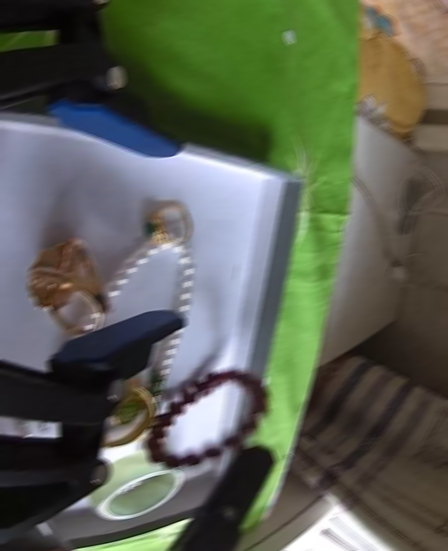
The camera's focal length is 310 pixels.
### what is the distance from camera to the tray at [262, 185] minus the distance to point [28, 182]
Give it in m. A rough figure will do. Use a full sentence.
The depth offset of the tray at [262, 185] relative to point [28, 182] is 0.07 meters.

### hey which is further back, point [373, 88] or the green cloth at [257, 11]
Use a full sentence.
Of point [373, 88] and the green cloth at [257, 11], the more remote from the camera is point [373, 88].

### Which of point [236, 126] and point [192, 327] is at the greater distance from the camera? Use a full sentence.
For point [236, 126] versus point [192, 327], the deeper object is point [192, 327].

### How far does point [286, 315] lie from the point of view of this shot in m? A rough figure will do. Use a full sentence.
The depth of point [286, 315] is 0.25 meters.

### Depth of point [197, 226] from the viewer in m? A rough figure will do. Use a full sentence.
From the viewpoint of this photo, point [197, 226] is 0.17 meters away.

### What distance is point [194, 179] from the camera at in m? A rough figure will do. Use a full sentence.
The distance between the camera and point [194, 179] comes out to 0.16 meters.

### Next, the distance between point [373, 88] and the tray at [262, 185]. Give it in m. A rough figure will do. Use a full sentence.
Measured in 3D, the distance from point [373, 88] to the tray at [262, 185] is 0.52 meters.

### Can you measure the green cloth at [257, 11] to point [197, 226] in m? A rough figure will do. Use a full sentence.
The segment joining the green cloth at [257, 11] and point [197, 226] has a length of 0.14 meters.

